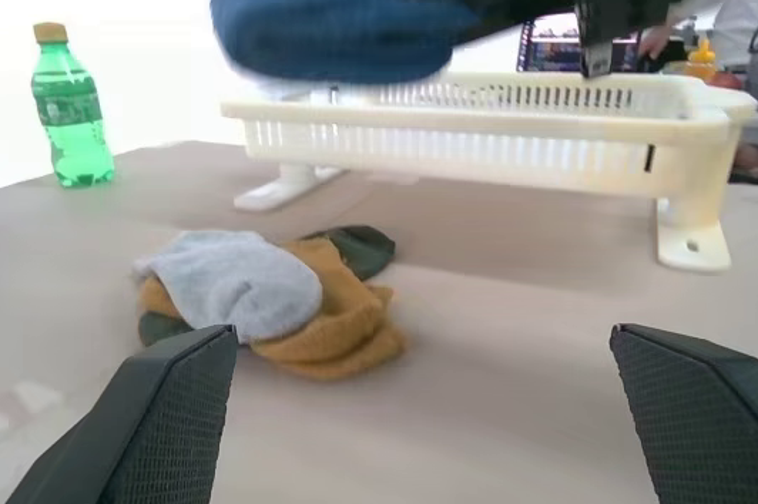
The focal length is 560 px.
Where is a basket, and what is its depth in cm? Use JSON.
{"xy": [621, 134], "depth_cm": 35.7}
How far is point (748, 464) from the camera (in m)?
0.066
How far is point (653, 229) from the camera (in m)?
0.472
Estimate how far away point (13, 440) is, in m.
0.259
